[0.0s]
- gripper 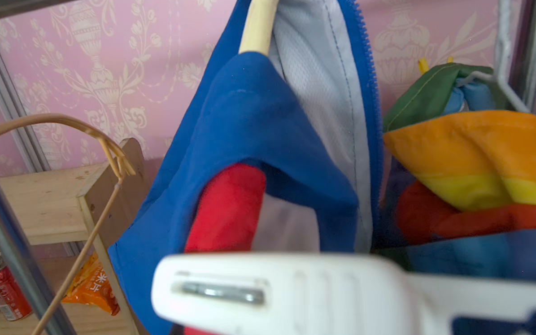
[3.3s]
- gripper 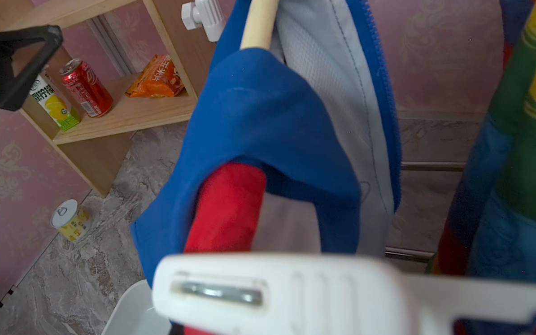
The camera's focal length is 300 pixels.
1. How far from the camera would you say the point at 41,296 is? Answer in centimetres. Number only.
61.9
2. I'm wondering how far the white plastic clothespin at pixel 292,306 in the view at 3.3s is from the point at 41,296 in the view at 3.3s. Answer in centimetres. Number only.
79.8
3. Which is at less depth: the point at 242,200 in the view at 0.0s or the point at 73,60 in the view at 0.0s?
point at 242,200 in the view at 0.0s
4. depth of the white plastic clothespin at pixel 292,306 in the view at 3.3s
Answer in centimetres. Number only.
6.0
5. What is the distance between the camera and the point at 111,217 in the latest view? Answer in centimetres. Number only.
72.0
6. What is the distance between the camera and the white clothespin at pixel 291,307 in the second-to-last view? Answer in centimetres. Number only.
6.4
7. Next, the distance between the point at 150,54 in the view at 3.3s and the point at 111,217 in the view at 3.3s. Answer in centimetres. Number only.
45.2
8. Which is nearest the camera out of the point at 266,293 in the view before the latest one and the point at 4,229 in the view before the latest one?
point at 266,293 in the view before the latest one
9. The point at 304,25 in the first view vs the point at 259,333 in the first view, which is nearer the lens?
point at 259,333 in the first view
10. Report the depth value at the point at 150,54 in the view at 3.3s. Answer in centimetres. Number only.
83.5
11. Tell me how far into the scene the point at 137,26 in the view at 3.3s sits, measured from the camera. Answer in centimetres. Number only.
77.2
